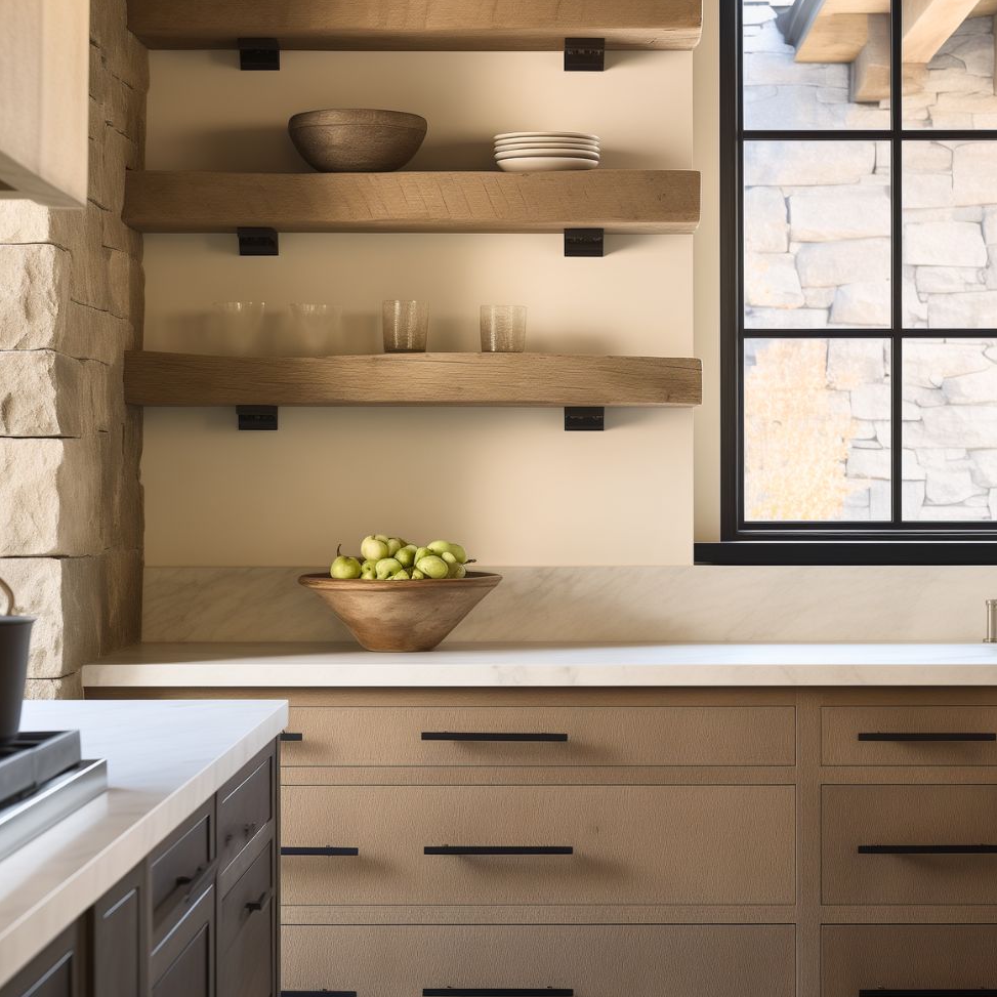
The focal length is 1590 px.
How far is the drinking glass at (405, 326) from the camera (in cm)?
346.1
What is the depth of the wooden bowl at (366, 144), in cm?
343.2
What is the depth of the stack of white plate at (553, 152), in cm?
344.3
